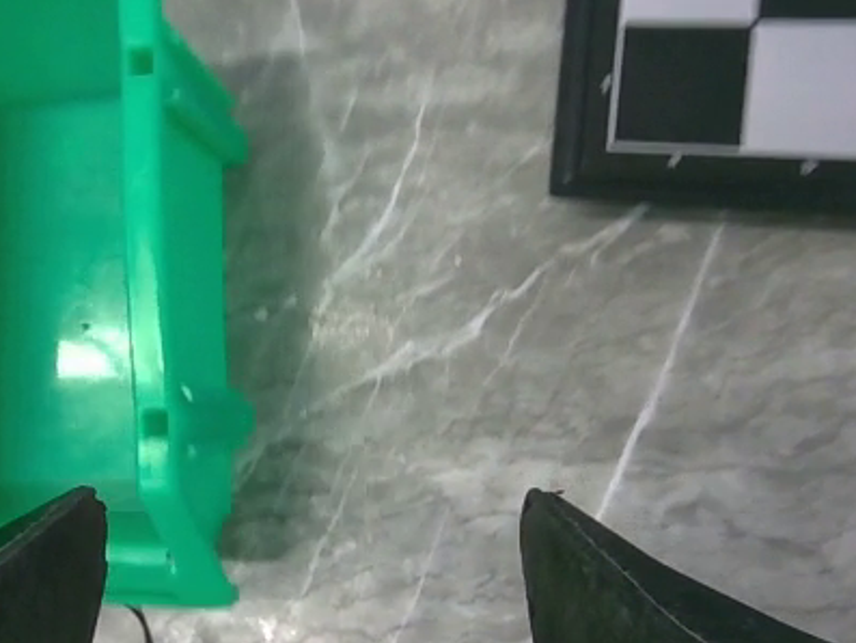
Looking down the gripper's axis, the fingertips are behind the chessboard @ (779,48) by 14.4 cm.
The chessboard is positioned to the gripper's right.
